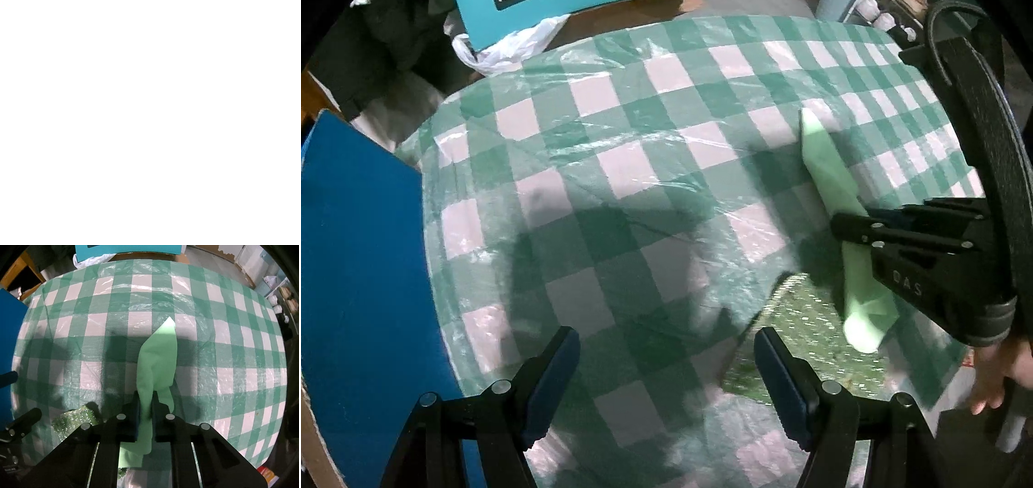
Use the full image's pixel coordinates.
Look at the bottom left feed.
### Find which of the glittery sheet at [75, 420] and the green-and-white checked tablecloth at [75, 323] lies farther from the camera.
The green-and-white checked tablecloth is further.

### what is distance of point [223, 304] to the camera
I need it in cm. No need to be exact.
I'd say 13 cm.

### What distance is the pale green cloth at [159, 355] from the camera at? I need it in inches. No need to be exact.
Depth: 5 in.

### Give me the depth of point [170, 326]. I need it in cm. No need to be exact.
Roughly 13 cm.

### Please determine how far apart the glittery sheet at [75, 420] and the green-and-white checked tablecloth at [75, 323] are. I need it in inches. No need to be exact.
That's roughly 5 in.

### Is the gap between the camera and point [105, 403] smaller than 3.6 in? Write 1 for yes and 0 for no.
0

